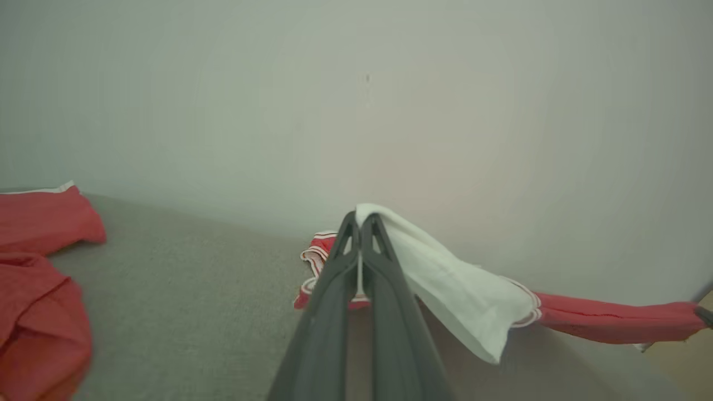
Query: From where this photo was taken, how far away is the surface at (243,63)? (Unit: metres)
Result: Approximately 0.421 metres.
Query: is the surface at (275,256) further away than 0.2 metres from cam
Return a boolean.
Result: true
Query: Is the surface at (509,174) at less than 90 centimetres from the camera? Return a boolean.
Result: true
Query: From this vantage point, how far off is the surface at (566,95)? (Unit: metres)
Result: Maybe 0.521 metres.
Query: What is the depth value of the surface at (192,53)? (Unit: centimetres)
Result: The depth is 40.5 centimetres.
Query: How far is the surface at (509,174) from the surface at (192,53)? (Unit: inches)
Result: roughly 25.0 inches
